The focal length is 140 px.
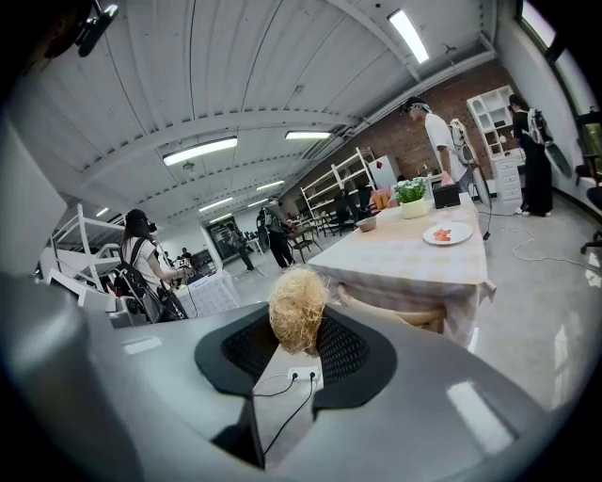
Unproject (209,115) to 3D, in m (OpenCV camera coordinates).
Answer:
(-1.355, -1.789, 1.521)

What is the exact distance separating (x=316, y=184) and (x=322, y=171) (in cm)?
56.5

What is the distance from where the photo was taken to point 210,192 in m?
4.27

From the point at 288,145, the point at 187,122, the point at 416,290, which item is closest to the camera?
the point at 416,290

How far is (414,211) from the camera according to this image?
0.56 meters

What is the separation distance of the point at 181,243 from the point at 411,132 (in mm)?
8323

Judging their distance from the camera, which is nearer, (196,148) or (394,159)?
(196,148)

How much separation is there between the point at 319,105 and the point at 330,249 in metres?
3.16

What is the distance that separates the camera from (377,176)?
3.05 m

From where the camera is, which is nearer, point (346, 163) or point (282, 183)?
point (346, 163)

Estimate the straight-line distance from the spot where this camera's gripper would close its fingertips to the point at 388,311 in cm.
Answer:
35.7

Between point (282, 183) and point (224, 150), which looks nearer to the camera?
point (224, 150)

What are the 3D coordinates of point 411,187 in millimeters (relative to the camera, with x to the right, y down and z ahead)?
(520, -219, 543)

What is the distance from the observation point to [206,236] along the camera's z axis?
17.661 ft

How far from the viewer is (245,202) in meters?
5.44

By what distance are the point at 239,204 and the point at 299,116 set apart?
401.7cm

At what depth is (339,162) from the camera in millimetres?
4475

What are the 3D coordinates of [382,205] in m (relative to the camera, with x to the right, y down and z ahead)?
(1.862, -0.659, 2.908)

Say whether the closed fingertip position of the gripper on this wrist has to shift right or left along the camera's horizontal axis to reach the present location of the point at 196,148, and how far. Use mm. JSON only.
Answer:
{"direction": "left", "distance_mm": 1532}

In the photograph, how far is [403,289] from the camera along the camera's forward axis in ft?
0.97

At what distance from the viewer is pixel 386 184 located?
2964 mm

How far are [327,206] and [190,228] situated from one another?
18.509ft

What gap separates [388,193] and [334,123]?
2.10 meters

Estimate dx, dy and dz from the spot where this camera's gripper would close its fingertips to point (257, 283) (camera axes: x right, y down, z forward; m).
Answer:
(-0.956, 1.053, 2.931)

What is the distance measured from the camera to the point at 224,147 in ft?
6.49

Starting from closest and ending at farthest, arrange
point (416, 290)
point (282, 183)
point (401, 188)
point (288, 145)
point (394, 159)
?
1. point (416, 290)
2. point (401, 188)
3. point (394, 159)
4. point (288, 145)
5. point (282, 183)

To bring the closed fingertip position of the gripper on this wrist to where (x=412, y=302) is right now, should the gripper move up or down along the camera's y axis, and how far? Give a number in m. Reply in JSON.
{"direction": "down", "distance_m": 0.130}
